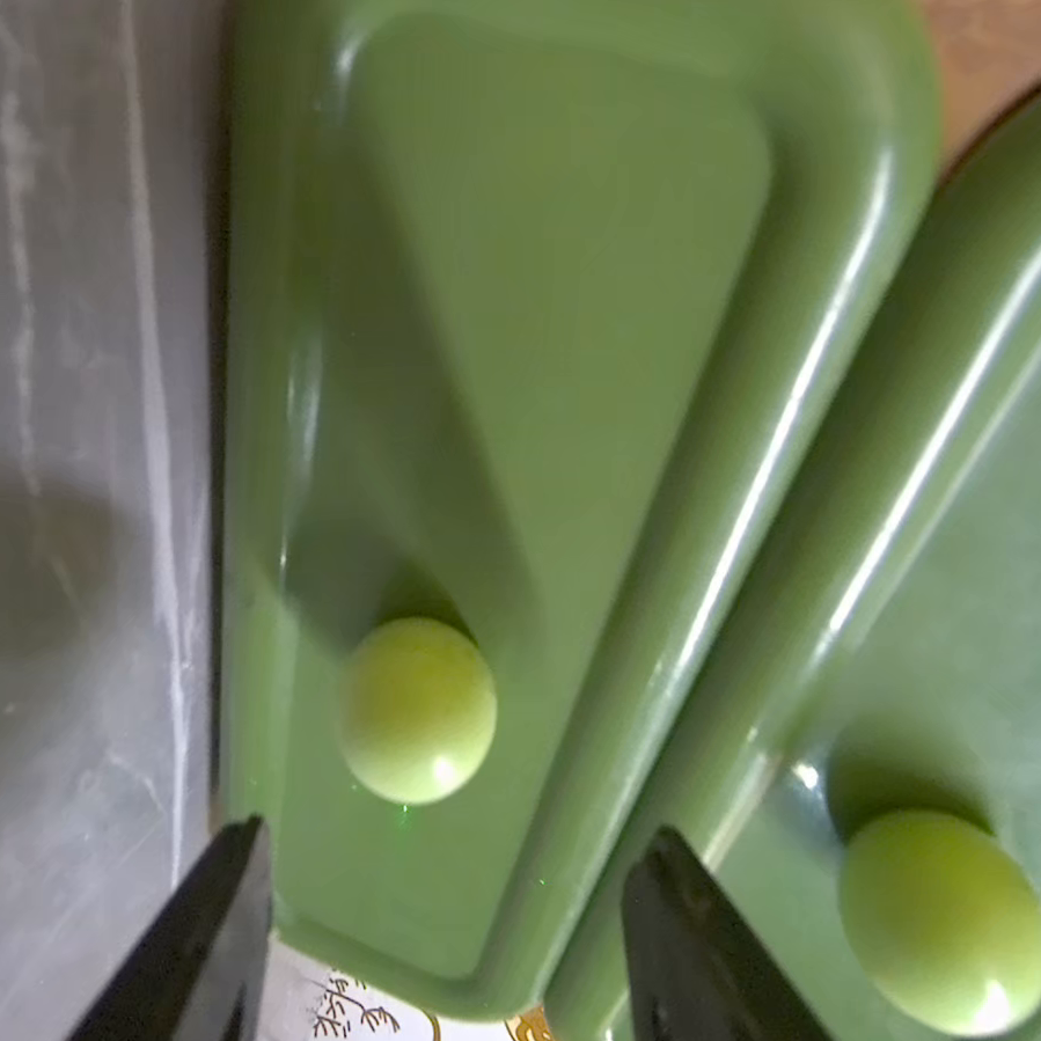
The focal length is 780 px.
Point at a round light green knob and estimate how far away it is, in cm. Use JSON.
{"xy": [945, 922], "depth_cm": 9.6}
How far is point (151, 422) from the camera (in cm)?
9.9
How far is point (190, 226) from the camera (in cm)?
9.6
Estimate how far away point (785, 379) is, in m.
0.08
